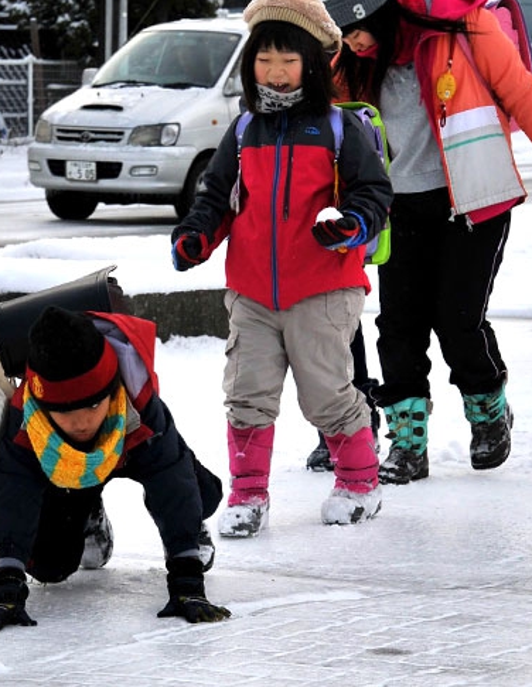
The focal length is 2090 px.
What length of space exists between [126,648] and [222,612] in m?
0.33

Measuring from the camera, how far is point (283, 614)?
475 centimetres

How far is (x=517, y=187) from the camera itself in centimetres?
647

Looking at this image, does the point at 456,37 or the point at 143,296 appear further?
the point at 143,296

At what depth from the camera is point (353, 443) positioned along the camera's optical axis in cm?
584

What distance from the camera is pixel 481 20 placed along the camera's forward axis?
6438 mm

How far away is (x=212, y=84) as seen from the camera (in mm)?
17653

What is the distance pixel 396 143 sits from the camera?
257 inches

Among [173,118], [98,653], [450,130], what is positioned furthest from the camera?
[173,118]

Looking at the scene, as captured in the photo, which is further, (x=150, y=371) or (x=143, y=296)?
(x=143, y=296)

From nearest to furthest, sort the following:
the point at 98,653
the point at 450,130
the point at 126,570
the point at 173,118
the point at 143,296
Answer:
the point at 98,653 < the point at 126,570 < the point at 450,130 < the point at 143,296 < the point at 173,118

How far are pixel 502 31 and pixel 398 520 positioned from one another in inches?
63.8

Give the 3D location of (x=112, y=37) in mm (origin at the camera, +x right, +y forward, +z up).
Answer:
(-1904, 25743, 3803)

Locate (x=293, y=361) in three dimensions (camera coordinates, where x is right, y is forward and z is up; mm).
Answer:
(75, 5718, -48)

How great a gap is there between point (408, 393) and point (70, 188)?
37.0 ft

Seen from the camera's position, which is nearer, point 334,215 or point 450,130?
point 334,215

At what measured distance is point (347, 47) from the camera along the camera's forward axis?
6445 mm

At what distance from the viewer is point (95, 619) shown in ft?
15.4

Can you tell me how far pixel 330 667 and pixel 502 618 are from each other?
1.98ft

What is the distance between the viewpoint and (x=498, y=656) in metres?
4.36

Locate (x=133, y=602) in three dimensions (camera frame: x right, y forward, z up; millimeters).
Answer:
(-308, 4883, -603)

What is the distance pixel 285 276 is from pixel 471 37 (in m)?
1.26

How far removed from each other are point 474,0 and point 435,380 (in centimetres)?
262
